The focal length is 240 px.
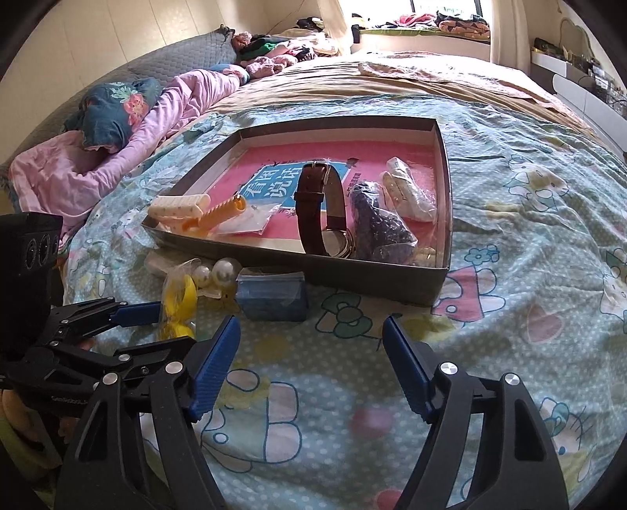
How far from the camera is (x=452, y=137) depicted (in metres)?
0.26

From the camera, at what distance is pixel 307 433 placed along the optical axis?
103mm

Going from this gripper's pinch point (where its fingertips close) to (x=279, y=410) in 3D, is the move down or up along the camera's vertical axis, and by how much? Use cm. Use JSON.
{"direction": "down", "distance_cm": 4.9}

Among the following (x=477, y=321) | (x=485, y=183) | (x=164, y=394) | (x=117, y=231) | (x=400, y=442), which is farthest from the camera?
(x=117, y=231)

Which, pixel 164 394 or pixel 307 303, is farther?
pixel 307 303

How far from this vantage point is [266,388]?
4.94 inches

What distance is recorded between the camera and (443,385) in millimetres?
60

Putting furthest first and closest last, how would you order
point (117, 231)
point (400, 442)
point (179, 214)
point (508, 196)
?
point (117, 231), point (179, 214), point (508, 196), point (400, 442)

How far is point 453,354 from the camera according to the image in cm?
11.0

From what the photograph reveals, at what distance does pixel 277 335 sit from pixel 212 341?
62 mm

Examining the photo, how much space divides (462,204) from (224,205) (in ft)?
0.70

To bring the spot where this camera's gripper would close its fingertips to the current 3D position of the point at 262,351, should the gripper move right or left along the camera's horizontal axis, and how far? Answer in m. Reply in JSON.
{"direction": "left", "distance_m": 0.032}

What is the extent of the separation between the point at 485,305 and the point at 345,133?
0.871ft

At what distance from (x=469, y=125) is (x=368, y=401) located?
0.38 m

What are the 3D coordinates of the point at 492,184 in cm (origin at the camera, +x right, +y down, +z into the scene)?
(18.1, -7.3, 18.2)

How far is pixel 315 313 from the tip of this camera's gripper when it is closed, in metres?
0.02

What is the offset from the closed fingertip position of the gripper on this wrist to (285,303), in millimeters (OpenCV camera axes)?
(-16, -10, 9)

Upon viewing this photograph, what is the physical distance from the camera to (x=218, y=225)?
0.22 meters

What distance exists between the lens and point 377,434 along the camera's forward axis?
0.10 meters

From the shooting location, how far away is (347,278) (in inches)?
5.68

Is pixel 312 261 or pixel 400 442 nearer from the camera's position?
pixel 400 442

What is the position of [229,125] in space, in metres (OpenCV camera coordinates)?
(-0.210, -0.341, 0.527)

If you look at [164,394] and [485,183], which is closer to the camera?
[164,394]

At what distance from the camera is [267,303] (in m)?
0.14

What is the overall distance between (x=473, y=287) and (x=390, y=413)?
0.323 ft

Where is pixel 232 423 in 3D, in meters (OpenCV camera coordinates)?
(-0.046, 0.097, 0.111)

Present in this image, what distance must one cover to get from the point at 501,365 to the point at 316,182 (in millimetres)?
154
